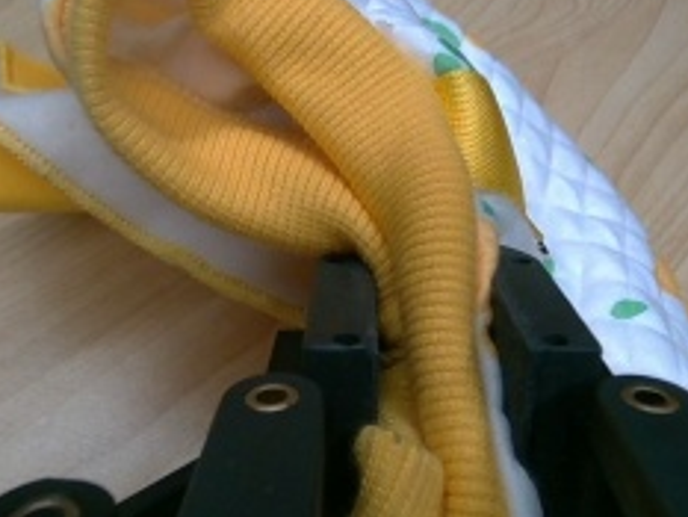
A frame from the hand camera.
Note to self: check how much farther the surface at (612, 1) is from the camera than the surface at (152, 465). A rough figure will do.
About 107 millimetres.
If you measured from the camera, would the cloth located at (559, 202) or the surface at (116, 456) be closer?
The cloth located at (559, 202).
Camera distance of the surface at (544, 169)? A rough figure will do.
About 126 millimetres.
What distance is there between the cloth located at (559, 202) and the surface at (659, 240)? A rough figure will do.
About 103 millimetres.
